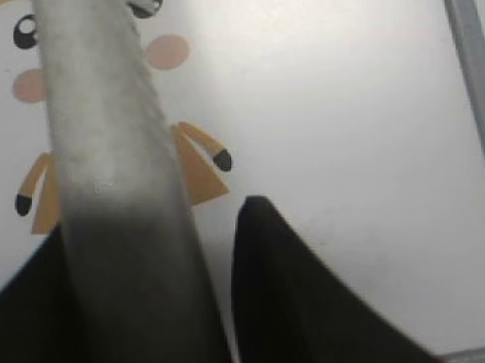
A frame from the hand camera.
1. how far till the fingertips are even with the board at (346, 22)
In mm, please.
90 mm forward.
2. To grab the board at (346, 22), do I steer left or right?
I'd say right.
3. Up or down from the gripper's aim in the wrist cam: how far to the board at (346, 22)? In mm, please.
Approximately 17 mm up.
